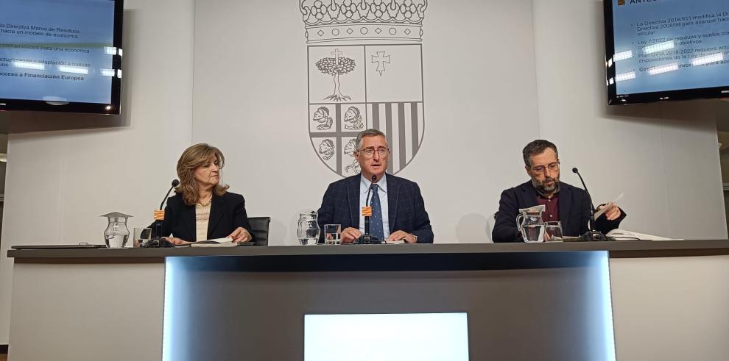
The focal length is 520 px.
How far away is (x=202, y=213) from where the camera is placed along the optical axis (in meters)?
2.96

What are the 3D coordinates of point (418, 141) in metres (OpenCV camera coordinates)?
(0.39, -0.28, 3.76)

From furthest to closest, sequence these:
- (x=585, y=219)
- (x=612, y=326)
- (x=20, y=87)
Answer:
(x=20, y=87) → (x=585, y=219) → (x=612, y=326)

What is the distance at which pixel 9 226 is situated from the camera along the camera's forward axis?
12.3 ft

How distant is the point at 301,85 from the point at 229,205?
124 centimetres

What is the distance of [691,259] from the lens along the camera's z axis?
77.2 inches

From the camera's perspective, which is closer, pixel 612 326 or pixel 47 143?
pixel 612 326

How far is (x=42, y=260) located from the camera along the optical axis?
2.00 meters

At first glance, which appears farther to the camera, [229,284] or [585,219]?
[585,219]

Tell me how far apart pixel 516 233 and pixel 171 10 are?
9.82ft

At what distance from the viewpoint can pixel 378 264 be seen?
6.64ft

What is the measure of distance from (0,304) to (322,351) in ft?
9.87

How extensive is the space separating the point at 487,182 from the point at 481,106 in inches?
22.3

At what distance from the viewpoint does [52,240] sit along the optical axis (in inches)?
147

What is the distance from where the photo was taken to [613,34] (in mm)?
3623

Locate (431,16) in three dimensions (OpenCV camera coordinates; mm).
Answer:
(499, -1229, 3902)

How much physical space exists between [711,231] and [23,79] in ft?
16.0

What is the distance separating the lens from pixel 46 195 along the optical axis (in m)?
3.78

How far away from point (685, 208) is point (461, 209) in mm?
1604

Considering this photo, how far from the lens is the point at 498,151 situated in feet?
12.4

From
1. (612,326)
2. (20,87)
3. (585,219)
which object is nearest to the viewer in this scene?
(612,326)

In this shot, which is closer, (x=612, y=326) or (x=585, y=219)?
(x=612, y=326)

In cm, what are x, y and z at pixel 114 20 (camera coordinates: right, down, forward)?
(-175, -112, 365)
